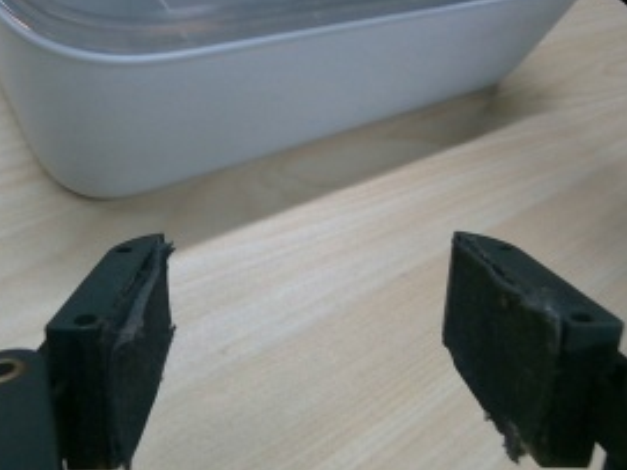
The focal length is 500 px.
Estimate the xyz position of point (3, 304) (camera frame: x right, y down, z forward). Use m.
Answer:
(-0.106, 0.024, 0.163)

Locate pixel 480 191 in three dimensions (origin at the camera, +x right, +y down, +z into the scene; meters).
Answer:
(0.089, -0.024, 0.278)

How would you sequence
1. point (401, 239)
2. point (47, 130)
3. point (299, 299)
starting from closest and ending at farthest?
point (47, 130) → point (299, 299) → point (401, 239)

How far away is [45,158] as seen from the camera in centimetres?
17.8

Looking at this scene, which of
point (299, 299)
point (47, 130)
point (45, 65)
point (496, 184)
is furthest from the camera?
point (496, 184)

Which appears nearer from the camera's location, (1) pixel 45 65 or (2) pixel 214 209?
(1) pixel 45 65

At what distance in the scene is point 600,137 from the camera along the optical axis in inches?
13.67

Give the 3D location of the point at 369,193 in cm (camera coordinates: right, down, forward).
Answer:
(2.6, -2.0, 24.9)

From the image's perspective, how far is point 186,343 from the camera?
17.9 centimetres

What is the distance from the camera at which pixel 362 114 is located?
0.249 m

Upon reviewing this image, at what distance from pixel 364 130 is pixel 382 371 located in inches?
5.13

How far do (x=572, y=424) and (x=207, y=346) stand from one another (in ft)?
0.431

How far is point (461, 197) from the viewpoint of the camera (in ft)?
0.886

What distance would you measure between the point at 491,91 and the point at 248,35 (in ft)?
0.749

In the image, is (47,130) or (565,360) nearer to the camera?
(565,360)

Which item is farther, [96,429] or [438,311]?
[438,311]

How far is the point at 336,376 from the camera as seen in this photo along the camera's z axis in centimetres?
19.3

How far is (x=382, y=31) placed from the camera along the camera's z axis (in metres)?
0.194

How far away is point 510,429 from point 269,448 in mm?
108

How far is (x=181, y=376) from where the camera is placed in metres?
0.172

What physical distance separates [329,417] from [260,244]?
0.243 feet

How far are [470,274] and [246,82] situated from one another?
11.0 centimetres

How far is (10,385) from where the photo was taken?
0.060 metres
